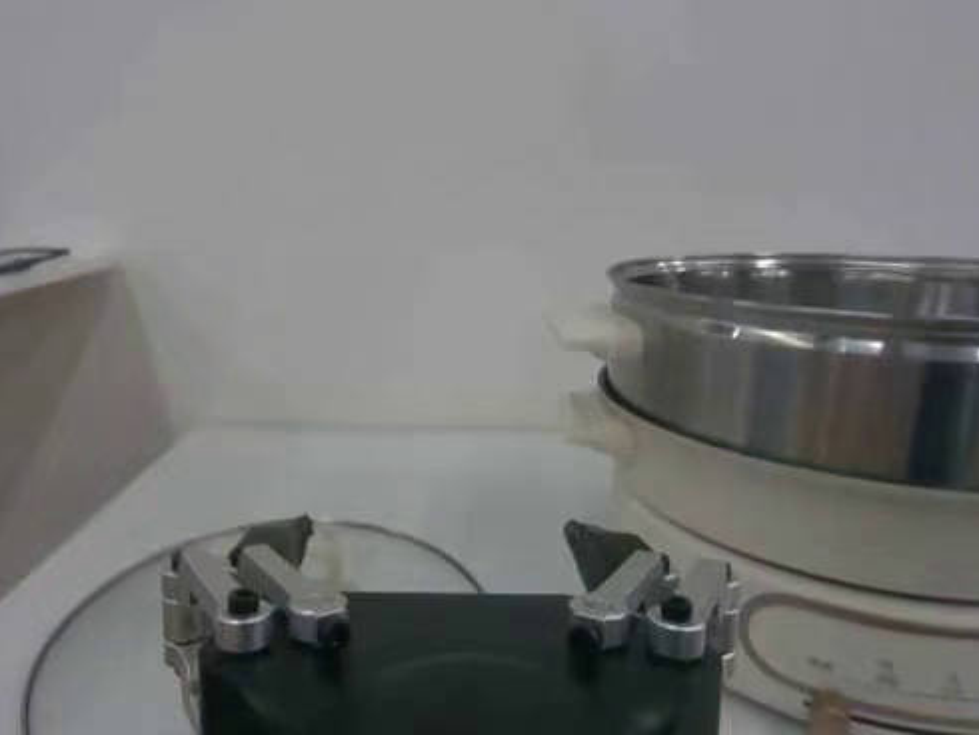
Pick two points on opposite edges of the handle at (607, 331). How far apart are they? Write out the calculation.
Actual size ≈ 5.2 cm
Opposite edges: (550, 331), (640, 331)
Apparent size = 640 - 550 = 90 px
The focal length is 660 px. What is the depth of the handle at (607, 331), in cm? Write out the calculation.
Distance = focal length · actual size / apparent size = 660 · 5.2 / 90 = 38.1 cm
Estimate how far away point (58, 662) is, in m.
0.420
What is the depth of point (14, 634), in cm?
44.7
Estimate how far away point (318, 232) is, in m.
0.713
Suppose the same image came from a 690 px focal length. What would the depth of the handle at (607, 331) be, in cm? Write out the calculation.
Distance = focal length · actual size / apparent size = 690 · 5.2 / 90 = 39.9 cm
